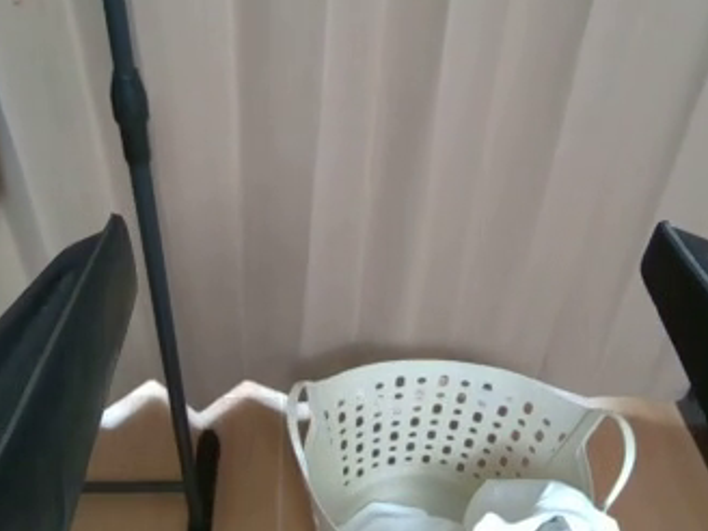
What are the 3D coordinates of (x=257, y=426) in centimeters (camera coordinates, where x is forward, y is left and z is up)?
(134.3, 18.5, -31.4)

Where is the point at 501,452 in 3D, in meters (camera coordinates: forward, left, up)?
(1.119, -0.240, -0.302)

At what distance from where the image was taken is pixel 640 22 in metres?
0.898

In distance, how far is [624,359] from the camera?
4.466 feet

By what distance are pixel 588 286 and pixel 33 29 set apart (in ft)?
3.102

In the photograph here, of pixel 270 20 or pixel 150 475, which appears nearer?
pixel 270 20

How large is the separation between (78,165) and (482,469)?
0.802 m

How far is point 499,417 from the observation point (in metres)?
1.097

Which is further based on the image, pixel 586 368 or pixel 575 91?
pixel 586 368

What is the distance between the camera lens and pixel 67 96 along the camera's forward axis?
944 millimetres

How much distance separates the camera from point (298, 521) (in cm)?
119.1

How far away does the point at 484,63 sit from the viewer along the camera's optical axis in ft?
3.073

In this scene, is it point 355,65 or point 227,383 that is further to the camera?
point 227,383

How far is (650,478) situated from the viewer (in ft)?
4.298

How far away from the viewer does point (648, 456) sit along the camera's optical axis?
1348 mm

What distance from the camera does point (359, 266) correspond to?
116.2cm

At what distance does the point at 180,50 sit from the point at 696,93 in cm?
70.3

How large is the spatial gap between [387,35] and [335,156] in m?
0.194

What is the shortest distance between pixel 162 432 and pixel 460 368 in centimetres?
60.0

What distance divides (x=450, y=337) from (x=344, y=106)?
1.674 feet

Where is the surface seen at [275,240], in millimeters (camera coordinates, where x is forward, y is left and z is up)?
(1119, 125, 38)
